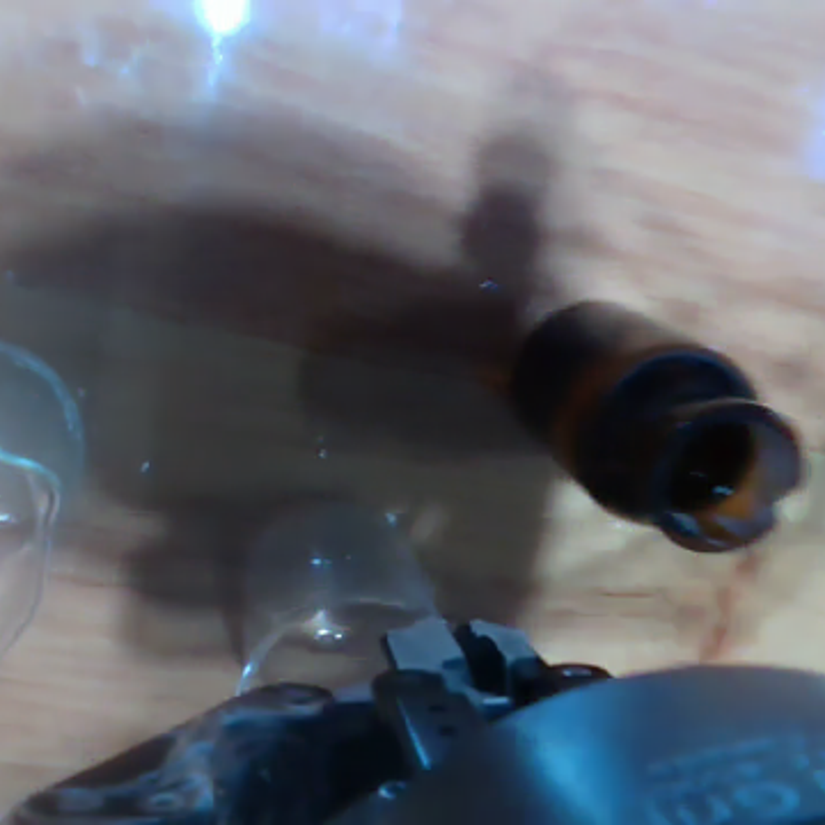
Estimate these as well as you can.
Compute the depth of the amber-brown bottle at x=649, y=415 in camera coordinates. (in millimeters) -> Depth: 280 mm.
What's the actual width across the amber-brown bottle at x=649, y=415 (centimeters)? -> 5.3 cm wide.
